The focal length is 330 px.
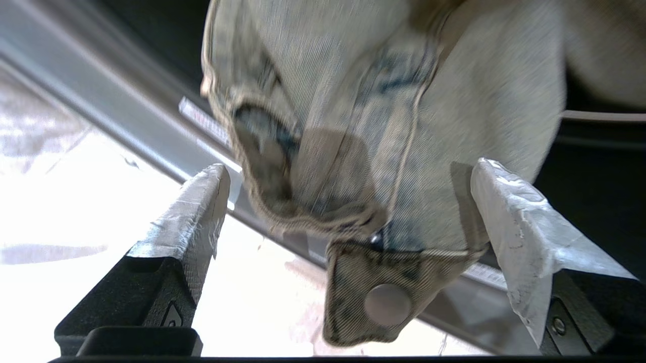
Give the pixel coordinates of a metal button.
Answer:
(387, 304)

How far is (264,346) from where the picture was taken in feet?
1.560

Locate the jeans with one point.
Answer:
(384, 101)
